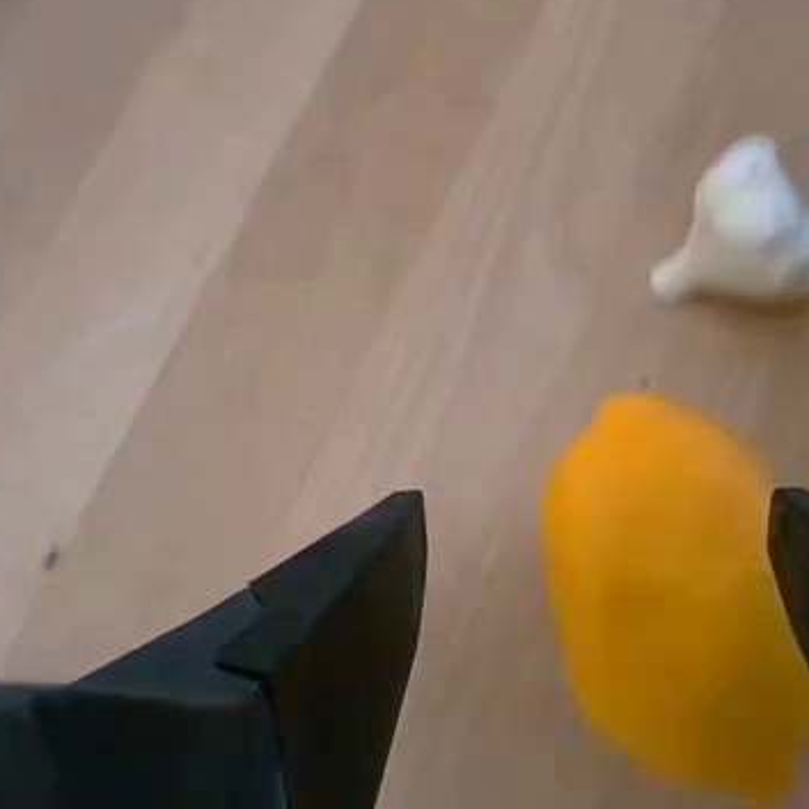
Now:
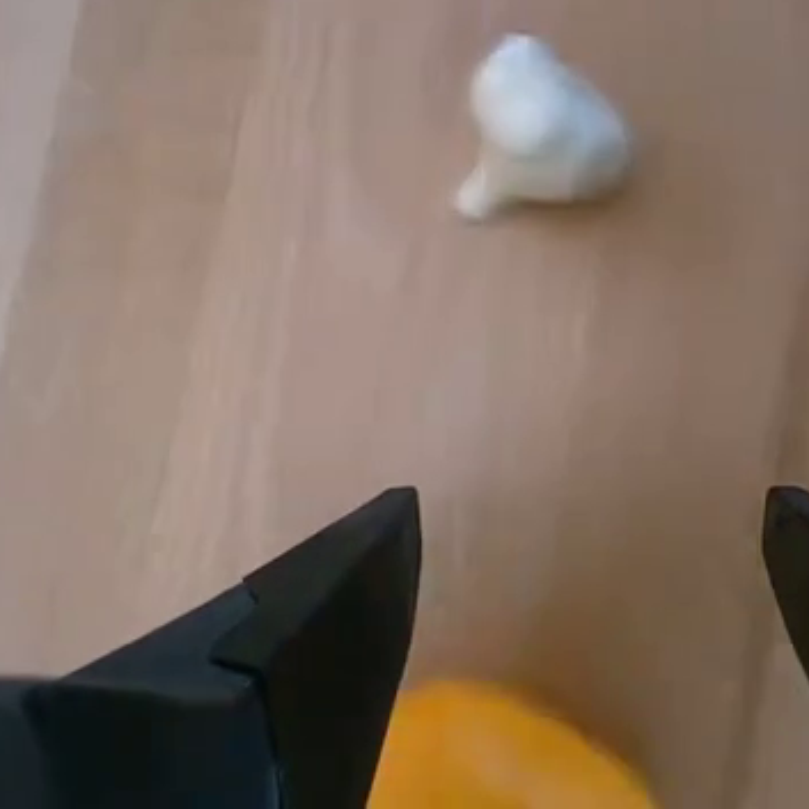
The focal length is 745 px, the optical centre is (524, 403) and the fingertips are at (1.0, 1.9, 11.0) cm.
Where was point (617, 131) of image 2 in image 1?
out of view
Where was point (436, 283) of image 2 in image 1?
[613, 349]
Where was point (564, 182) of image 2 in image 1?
[775, 280]
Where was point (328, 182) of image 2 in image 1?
[532, 237]
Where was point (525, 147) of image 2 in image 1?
[749, 240]
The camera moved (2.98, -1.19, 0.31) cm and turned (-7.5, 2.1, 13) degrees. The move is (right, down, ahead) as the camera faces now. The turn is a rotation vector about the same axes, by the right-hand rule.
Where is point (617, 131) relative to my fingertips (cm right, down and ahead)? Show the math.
Match in image 1: out of view, so can't triangulate
Depth by eye ≈ 15.7 cm
Right of the camera = (x − centre x) × depth / focal length = (617 − 524) × 15.7 / 745 = 2.0 cm
Down from the camera = (y − centre y) × depth / focal length = (131 − 403) × 15.7 / 745 = -5.7 cm
Offset = (right, down, depth) − fingertips = (2.0, -5.7, 15.7) − (1.0, 1.9, 11.0) = (1.0, -7.6, 4.7) cm
Between the fingers? no
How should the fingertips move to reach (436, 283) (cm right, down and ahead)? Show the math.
Match in image 1: (613, 349)
Lens distortion: small
Without the rotation = (613, 349) rotated by (7.5, -2.1, -13) degrees = (561, 235)
Disparity in x = 561 − 436 = 125 px
Pixels from centre = 561 − 524 = 37 px
Depth = (focal length × move right − pixels from centre × move ahead) / disparity = (745 × 2.98 − 37 × 0.31) / 125 = (2220.1 − 11.47) / 125 = 2208.63 / 125 = 17.7 cm
Right of the camera = (x − centre x) × depth / focal length = (436 − 524) × 17.7 / 745 = -2.1 cm
Down from the camera = (y − centre y) × depth / focal length = (283 − 403) × 17.7 / 745 = -2.9 cm
Offset = (right, down, depth) − fingertips = (-2.1, -2.9, 17.7) − (1.0, 1.9, 11.0) = (-3.1, -4.8, 6.7) cm
Between the fingers? no
